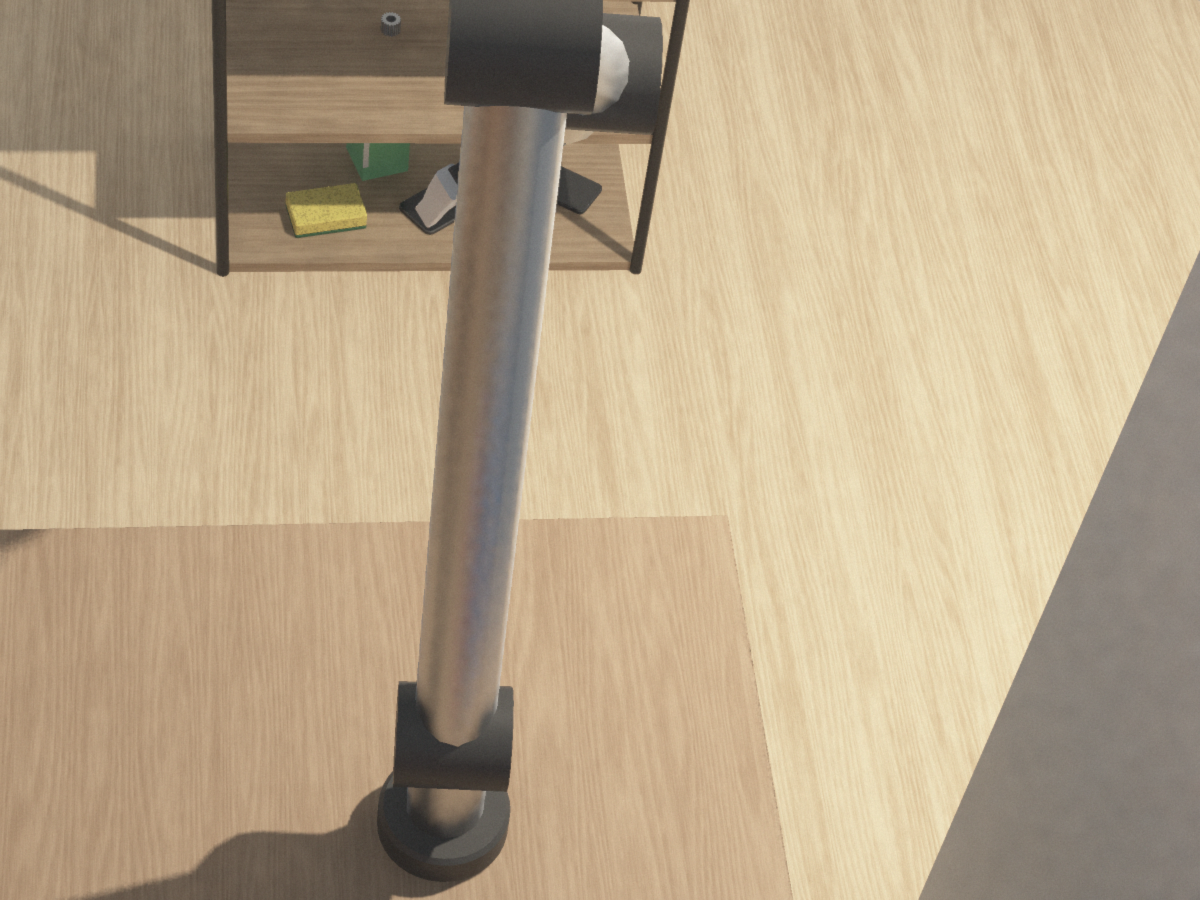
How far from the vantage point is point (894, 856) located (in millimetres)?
3079

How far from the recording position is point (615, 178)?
3.74m

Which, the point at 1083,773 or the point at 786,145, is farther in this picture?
the point at 786,145

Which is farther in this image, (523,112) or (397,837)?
(397,837)

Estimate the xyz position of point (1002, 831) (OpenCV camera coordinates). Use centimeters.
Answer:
(42.9, 40.6, 263.4)

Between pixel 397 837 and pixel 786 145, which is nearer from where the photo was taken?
pixel 397 837

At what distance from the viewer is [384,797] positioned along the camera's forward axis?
2021mm

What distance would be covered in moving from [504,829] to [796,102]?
2119 mm

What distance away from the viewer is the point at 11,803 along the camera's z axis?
6.629 ft

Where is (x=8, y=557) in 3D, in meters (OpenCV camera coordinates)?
(-0.519, 0.094, 2.170)

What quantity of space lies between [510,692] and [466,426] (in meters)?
0.33

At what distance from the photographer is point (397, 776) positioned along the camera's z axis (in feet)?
6.27

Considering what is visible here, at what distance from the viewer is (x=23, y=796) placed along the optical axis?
2026mm

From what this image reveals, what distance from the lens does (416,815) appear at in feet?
6.54

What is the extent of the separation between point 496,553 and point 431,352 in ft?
5.80

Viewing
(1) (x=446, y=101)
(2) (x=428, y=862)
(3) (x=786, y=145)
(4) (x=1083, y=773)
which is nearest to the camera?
(1) (x=446, y=101)

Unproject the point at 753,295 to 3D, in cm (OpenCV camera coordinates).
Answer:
(22.6, -22.8, 364.6)

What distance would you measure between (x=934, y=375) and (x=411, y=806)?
5.764ft

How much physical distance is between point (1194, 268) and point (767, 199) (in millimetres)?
1717

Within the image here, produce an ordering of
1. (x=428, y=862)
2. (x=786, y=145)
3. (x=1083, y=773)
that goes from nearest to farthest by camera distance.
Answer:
(x=428, y=862) < (x=1083, y=773) < (x=786, y=145)

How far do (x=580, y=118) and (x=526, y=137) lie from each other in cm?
22.1

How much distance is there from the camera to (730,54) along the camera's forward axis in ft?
13.02

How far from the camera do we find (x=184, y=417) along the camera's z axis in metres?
3.39
